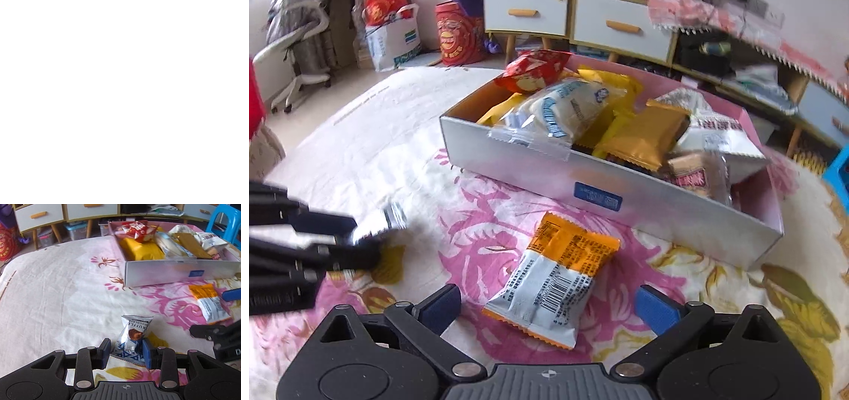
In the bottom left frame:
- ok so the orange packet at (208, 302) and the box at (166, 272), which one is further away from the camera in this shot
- the box
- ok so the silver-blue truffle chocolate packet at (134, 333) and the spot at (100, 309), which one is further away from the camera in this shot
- the spot at (100, 309)
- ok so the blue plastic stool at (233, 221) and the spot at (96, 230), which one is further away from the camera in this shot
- the spot at (96, 230)
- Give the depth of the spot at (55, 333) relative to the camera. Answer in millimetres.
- That's 176 millimetres.
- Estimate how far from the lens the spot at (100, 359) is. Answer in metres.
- Somewhere near 0.097 metres.
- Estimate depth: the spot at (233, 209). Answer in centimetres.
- Close to 67.2 centimetres.
